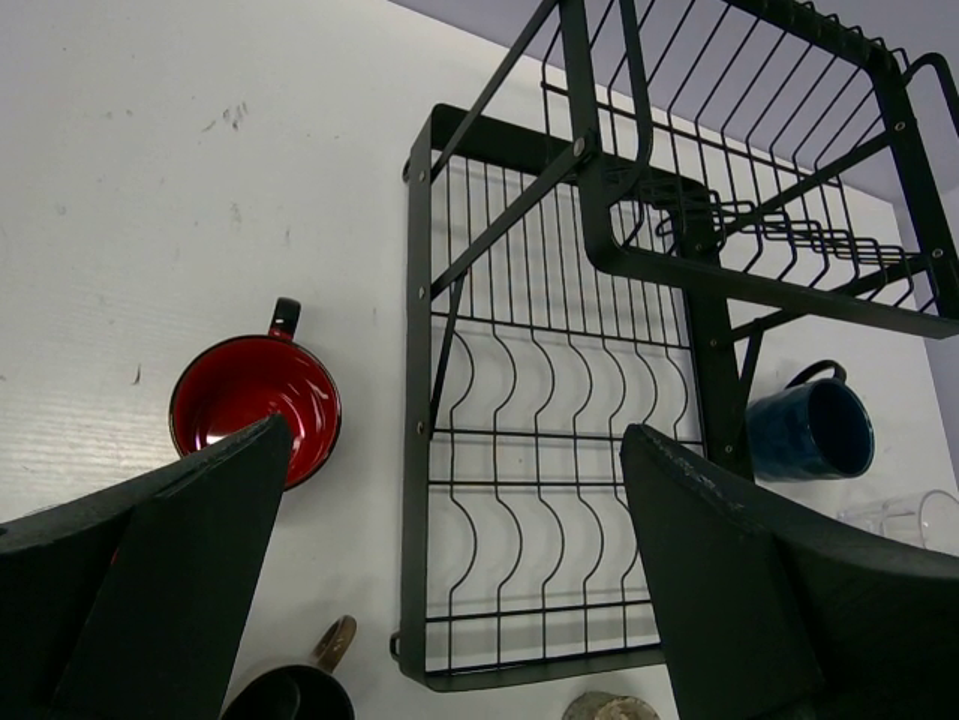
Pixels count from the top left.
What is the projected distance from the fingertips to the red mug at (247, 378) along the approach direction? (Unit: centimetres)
About 14.4cm.
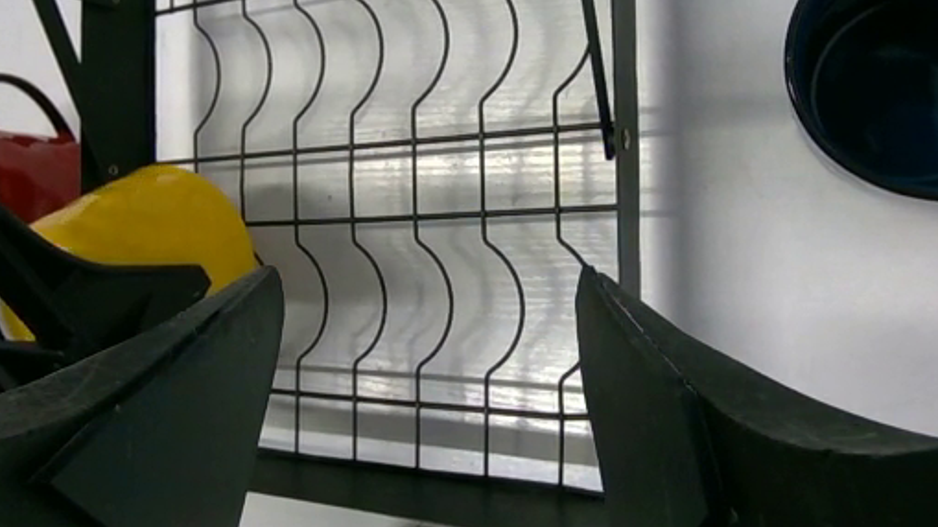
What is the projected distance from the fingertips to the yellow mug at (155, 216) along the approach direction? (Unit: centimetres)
About 12.0cm.
